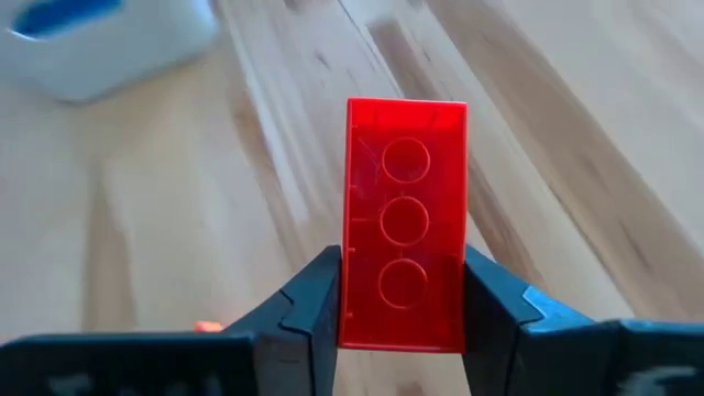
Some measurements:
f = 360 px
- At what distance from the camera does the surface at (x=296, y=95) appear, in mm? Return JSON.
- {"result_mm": 222}
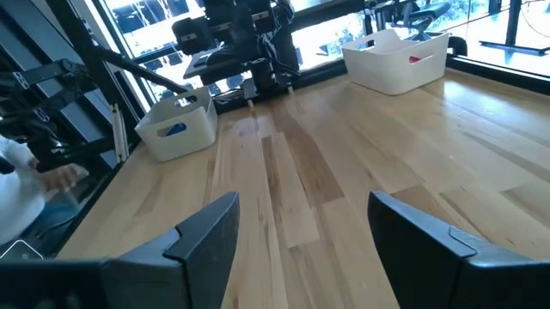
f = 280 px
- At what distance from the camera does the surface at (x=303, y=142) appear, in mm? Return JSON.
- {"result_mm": 462}
